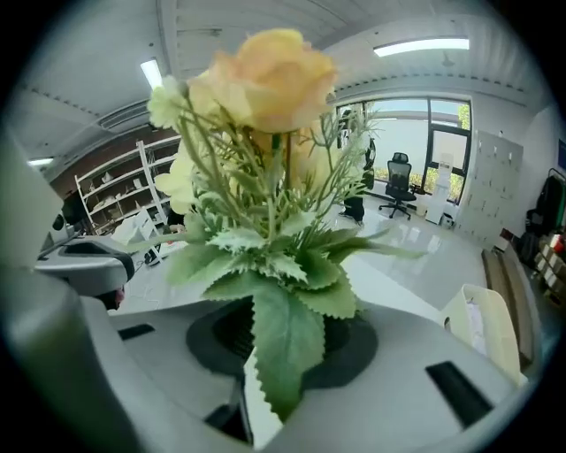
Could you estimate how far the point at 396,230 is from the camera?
1.65 metres

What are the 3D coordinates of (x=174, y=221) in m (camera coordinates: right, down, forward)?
(-1.375, -0.035, 1.424)

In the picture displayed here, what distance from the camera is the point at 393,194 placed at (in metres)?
1.95

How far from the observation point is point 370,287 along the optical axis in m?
0.30

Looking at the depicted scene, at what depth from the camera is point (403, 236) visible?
4.935 feet

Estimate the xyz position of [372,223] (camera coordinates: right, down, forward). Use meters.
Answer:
(1.430, -0.016, 1.901)

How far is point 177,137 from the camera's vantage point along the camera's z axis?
6.614 ft

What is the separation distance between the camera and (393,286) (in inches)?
11.20

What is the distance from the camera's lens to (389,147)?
95.11 inches

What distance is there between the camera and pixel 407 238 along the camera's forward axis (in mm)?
1463

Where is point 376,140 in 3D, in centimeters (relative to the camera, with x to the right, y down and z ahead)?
(233.4, -211.1, 261.9)

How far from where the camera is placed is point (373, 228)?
5.837ft
